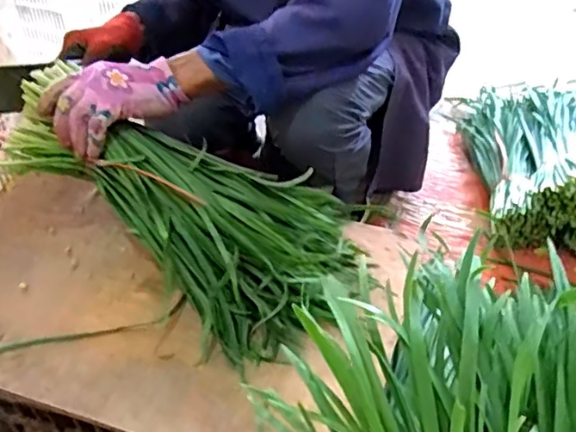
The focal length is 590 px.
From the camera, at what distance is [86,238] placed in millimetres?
764

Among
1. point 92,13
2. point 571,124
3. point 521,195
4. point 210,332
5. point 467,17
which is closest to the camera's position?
point 210,332

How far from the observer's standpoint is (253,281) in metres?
0.63

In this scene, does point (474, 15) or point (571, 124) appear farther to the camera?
point (474, 15)

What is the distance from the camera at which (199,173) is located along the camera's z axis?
26.99 inches

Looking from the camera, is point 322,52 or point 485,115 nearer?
point 322,52

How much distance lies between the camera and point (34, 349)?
0.64 metres

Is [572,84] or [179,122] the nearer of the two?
[179,122]

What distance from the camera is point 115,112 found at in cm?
66.9

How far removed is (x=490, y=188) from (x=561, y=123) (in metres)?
0.19

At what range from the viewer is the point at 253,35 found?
70.7cm

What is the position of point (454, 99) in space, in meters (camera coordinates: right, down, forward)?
(0.419, -0.294, 1.489)

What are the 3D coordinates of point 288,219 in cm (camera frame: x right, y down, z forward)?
(0.1, 0.4, 68.7)

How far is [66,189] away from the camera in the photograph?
2.729ft

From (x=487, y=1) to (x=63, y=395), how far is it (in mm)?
1845

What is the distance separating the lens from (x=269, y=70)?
2.207ft

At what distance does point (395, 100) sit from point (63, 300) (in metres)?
0.54

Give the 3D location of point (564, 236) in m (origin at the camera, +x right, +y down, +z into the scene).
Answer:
(0.502, 0.037, 1.069)

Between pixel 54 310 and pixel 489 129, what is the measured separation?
98.5 centimetres

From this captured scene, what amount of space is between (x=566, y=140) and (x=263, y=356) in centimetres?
79.2

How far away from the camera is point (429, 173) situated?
130.1 centimetres

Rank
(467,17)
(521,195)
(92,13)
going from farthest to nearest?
(467,17) > (92,13) > (521,195)

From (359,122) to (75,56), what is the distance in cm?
39.8
